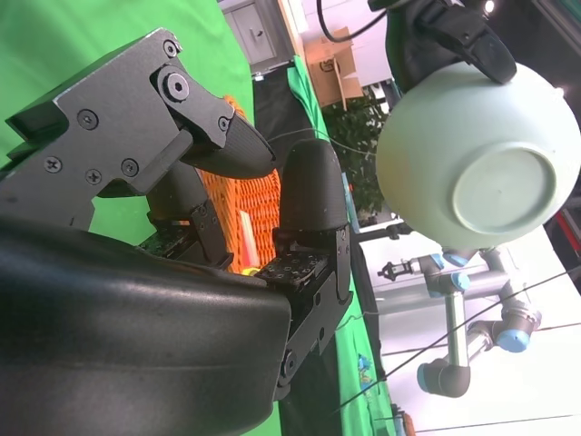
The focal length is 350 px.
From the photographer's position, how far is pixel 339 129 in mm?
5007

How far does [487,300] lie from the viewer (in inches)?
66.62

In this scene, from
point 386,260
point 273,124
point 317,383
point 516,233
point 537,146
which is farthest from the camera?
point 386,260

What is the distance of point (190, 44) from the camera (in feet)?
1.847

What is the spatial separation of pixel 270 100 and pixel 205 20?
0.676 metres

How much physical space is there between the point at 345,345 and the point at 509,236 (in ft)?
2.078

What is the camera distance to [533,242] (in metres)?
1.973

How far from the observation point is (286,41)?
91.72 inches

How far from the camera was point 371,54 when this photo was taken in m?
2.837

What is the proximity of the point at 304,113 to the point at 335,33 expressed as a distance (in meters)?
1.684

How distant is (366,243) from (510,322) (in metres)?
0.961

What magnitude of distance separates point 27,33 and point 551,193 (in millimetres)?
445

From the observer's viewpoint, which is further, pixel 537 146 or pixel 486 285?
pixel 486 285

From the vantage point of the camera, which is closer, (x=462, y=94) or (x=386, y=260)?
(x=462, y=94)

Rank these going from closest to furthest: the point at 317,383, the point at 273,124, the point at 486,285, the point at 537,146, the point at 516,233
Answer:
the point at 537,146
the point at 516,233
the point at 317,383
the point at 273,124
the point at 486,285

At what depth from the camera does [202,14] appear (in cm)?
66.2

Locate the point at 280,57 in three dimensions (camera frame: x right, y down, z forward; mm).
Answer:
(-101, -1092, 2415)

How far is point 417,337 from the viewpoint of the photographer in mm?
1938

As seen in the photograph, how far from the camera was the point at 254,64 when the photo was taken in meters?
2.432

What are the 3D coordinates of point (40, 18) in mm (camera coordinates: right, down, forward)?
(-200, -156, 275)

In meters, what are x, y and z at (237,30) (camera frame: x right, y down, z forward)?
(-0.365, -1.187, 2.234)

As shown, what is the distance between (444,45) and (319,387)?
75.4cm

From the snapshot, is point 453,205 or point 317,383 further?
point 317,383
